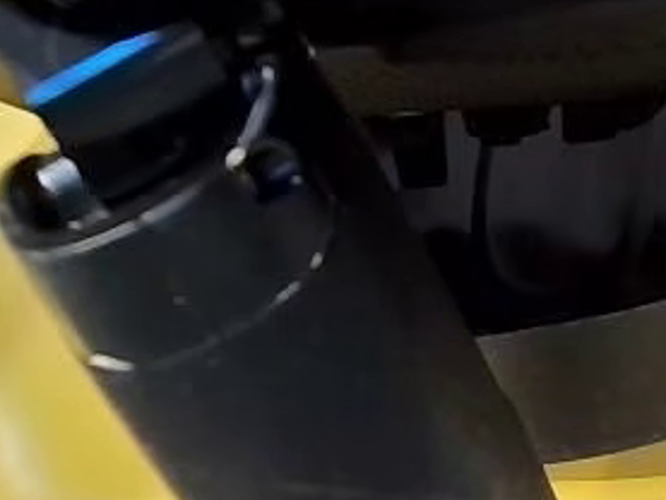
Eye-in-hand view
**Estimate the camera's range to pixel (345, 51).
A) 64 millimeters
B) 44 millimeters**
A

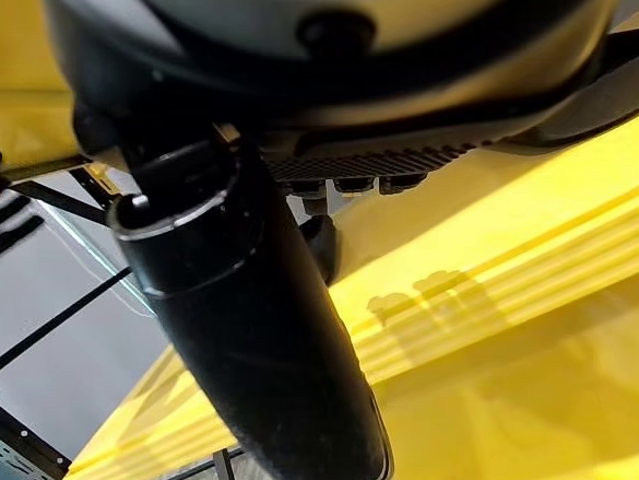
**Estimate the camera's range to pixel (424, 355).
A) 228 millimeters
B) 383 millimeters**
A

